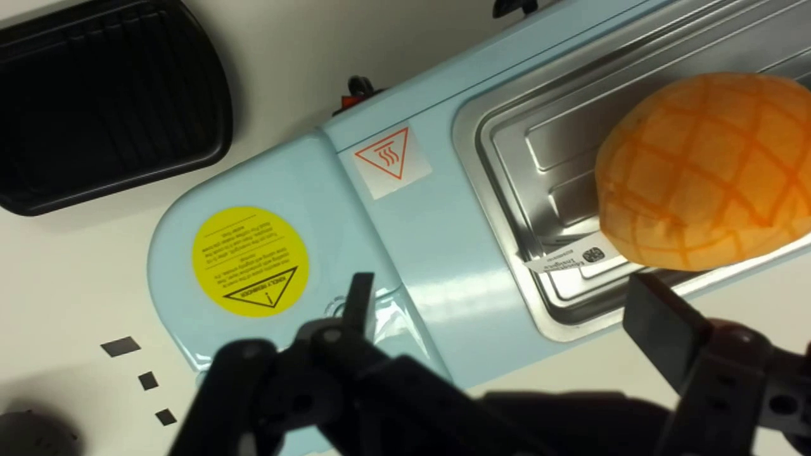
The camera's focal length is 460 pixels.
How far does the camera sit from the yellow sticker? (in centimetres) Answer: 25.4 cm
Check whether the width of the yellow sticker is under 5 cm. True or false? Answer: False
